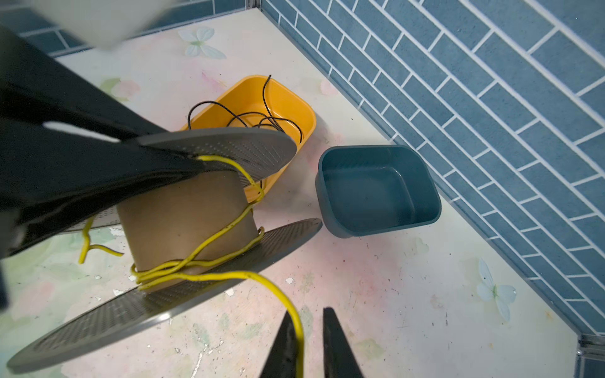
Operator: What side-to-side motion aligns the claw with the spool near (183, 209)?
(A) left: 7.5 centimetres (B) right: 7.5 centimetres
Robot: A
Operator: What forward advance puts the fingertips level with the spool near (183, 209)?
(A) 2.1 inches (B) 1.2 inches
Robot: A
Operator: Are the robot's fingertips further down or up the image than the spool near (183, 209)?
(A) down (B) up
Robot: A
